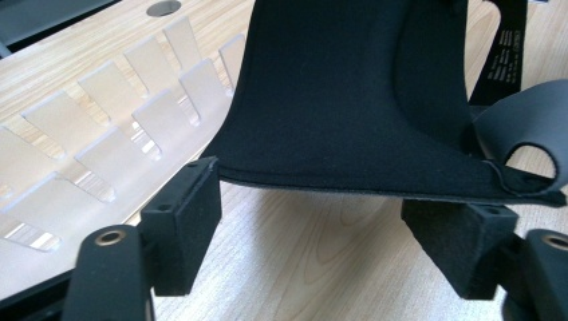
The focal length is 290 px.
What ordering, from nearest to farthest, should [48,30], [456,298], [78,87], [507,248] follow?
[507,248]
[456,298]
[78,87]
[48,30]

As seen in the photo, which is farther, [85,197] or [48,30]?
[48,30]

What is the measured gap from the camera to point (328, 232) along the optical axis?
18.8 cm

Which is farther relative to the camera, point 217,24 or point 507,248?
point 217,24

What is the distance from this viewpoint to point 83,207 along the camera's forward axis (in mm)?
171

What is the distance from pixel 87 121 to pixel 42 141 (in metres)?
0.03

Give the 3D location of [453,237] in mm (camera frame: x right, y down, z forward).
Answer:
(45, 20, 77)

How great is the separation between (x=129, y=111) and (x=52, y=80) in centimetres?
16.3

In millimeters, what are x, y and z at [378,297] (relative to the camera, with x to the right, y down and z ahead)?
(53, 77, 163)

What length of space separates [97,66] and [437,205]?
38.1 centimetres

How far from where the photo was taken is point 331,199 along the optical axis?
0.664ft

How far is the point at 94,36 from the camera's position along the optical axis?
0.38 meters

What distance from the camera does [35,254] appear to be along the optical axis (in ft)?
0.52

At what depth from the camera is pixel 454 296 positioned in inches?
6.28

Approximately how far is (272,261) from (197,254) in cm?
10.7

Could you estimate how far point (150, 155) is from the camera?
19.6 centimetres

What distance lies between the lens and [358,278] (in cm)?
17.0
